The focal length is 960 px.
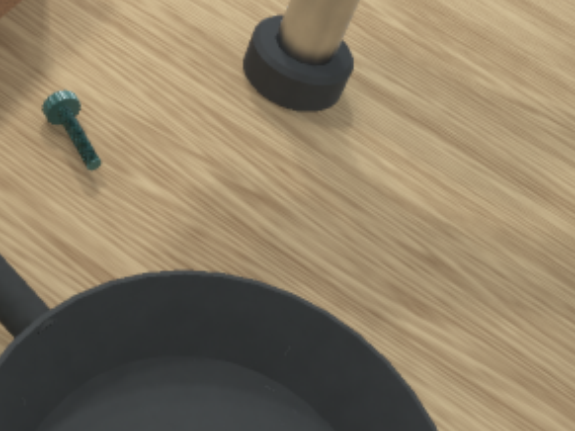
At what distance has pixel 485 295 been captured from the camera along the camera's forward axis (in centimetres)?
64.4

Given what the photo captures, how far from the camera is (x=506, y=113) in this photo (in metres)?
0.793

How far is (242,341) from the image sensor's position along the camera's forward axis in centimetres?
53.8

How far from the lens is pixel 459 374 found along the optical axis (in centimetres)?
59.3

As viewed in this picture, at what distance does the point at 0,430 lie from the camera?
0.452m

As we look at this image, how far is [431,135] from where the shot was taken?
2.433 ft
